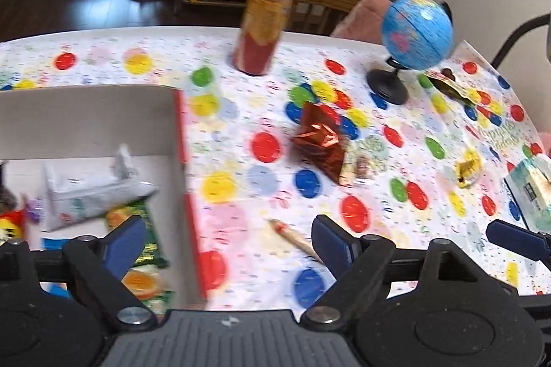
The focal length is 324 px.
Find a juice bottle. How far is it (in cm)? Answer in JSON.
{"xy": [264, 21], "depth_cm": 45.4}
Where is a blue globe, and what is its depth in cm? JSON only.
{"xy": [415, 32], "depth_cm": 44.1}
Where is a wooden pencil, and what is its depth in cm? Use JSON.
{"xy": [295, 237], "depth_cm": 34.2}
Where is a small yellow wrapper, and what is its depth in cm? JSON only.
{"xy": [467, 168], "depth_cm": 44.6}
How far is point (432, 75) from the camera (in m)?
0.642
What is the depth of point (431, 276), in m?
0.069
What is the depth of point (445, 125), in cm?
54.4
